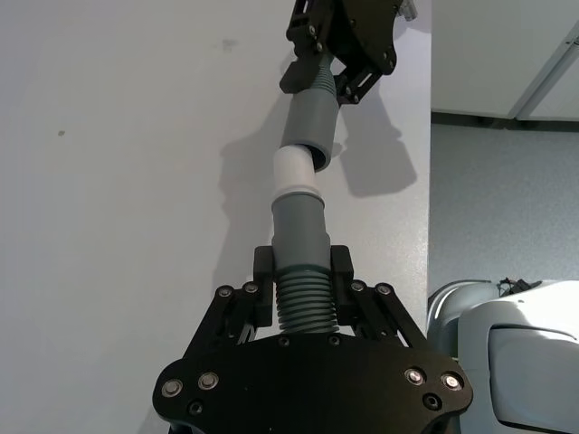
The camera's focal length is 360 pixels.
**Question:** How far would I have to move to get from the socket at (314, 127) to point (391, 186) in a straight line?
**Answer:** About 11.5 centimetres.

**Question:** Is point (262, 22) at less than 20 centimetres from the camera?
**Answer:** No.

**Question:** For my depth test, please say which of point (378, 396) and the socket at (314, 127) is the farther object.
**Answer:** the socket at (314, 127)

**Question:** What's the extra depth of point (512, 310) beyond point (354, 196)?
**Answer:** The gap is 36.6 centimetres.

